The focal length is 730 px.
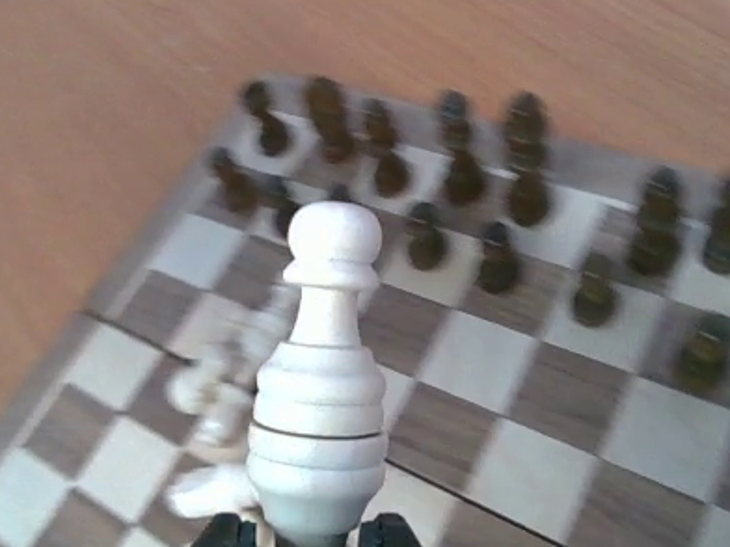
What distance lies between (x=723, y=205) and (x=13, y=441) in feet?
0.84

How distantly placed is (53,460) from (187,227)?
0.352 feet

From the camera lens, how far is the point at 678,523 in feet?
0.68

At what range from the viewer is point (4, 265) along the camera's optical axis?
35.0 centimetres

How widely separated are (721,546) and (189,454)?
0.16 meters

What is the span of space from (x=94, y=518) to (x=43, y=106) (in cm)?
26.8

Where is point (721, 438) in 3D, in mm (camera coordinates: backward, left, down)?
(-217, -102, 48)

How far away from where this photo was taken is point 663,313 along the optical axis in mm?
241

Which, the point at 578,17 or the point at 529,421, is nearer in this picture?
the point at 529,421

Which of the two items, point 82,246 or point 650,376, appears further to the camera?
point 82,246

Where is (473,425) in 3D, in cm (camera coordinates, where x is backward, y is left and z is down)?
(-23.3, -3.4, 4.8)

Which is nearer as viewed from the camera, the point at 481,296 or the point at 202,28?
the point at 481,296

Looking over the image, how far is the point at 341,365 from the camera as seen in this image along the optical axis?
85mm

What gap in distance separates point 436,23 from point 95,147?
0.19m

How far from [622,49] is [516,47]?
1.85 inches

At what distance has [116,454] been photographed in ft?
0.83

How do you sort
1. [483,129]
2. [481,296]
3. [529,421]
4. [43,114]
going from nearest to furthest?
[529,421] → [481,296] → [483,129] → [43,114]

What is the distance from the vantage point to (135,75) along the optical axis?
410 millimetres

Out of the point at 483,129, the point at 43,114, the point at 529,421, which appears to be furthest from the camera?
the point at 43,114

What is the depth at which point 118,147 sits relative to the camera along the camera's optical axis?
379mm

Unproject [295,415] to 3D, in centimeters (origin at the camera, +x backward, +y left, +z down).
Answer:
(-8.3, 0.8, 1.6)

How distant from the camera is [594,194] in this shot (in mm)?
272

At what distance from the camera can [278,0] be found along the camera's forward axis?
41.7 centimetres
